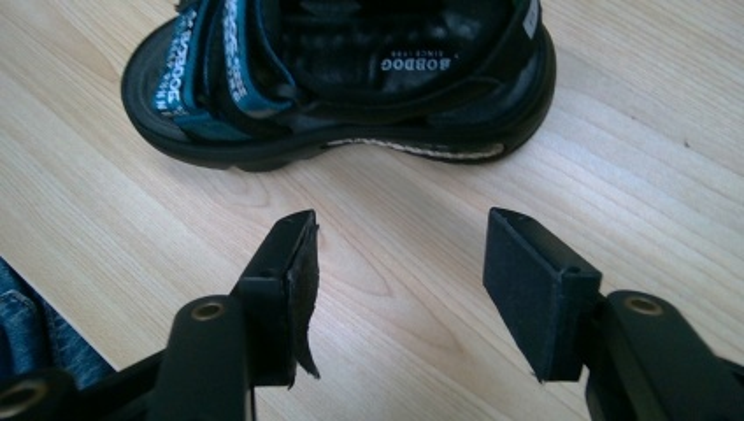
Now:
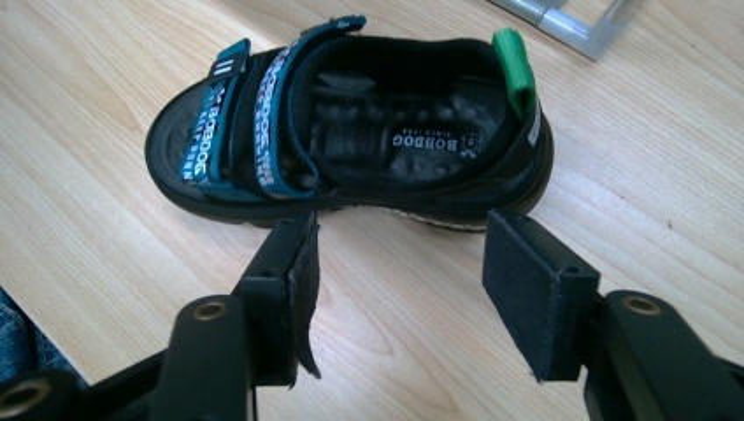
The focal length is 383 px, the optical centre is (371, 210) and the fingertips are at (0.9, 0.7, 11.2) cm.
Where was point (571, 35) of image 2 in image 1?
out of view
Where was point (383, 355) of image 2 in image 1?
[382, 296]
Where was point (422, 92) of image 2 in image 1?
[410, 10]
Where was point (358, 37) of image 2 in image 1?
out of view
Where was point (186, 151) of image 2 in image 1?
[159, 81]
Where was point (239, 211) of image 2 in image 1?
[224, 152]
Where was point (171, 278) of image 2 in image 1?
[161, 230]
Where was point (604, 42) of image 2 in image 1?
out of view
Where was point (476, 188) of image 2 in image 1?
[468, 92]
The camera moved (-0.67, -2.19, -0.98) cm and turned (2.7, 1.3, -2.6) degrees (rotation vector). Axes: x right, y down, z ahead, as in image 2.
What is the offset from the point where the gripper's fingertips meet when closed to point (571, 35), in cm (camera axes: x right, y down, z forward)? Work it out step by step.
Match in image 1: out of view, so can't triangulate
Estimated depth ≈ 19.5 cm
Right of the camera = (x − centre x) × depth ÷ focal length = (571 − 371) × 19.5 ÷ 383 = 10.2 cm
Down from the camera = (y − centre y) × depth ÷ focal length = (35 − 210) × 19.5 ÷ 383 = -8.9 cm
Offset = (right, down, depth) − fingertips = (10.2, -8.9, 19.5) − (0.9, 0.7, 11.2) = (9.3, -9.6, 8.3) cm
Between the fingers? no
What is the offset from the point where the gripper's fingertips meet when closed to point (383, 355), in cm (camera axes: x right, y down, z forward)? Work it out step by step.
Match in image 1: (382, 296)
Lens distortion: small
With the camera's turn undone = (382, 296) rotated by (-2.7, -1.3, 2.6) degrees = (369, 315)
Shift in y = 315 − 355 = -40 px
Pixels from centre = 315 − 210 = 105 px
Depth = (focal length × move down − pixels from centre × move ahead) ÷ shift = (383 × (-2.19) − 105 × (-0.98)) ÷ (-40) = (-838.77 − (-102.9)) ÷ (-40) = -735.87 ÷ (-40) = 18.4 cm
Right of the camera = (x − centre x) × depth ÷ focal length = (383 − 371) × 18.4 ÷ 383 = 0.6 cm
Down from the camera = (y − centre y) × depth ÷ focal length = (355 − 210) × 18.4 ÷ 383 = 7.0 cm
Offset = (right, down, depth) − fingertips = (0.6, 7.0, 18.4) − (0.9, 0.7, 11.2) = (-0.3, 6.3, 7.2) cm
Between the fingers? no
